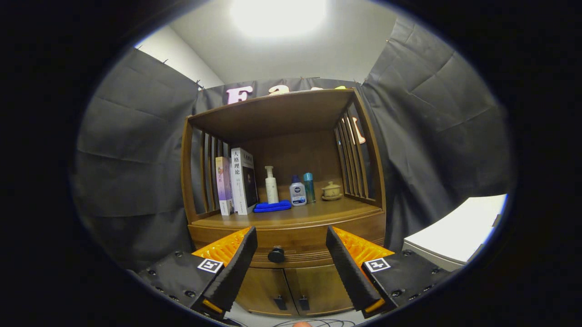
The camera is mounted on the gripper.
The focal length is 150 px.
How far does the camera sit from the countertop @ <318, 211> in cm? 43.9 centimetres
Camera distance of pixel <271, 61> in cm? 211.2 centimetres
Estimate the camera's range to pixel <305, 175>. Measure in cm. 59.8 centimetres
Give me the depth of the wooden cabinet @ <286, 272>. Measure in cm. 29.7 centimetres
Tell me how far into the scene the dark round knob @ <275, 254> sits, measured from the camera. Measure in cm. 27.0 centimetres
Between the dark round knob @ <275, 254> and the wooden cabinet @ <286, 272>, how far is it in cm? 10.5 centimetres
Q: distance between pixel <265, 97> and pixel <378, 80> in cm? 156.4 centimetres
